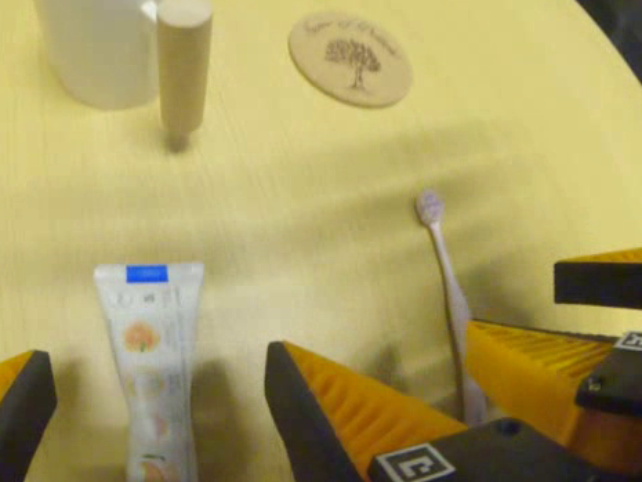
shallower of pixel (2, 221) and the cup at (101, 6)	cup at (101, 6)
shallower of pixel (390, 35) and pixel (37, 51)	pixel (37, 51)
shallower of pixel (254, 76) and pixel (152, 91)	pixel (152, 91)
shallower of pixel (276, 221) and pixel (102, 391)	pixel (102, 391)
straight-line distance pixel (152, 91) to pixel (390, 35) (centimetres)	17.0
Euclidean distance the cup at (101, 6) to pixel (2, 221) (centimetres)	11.3
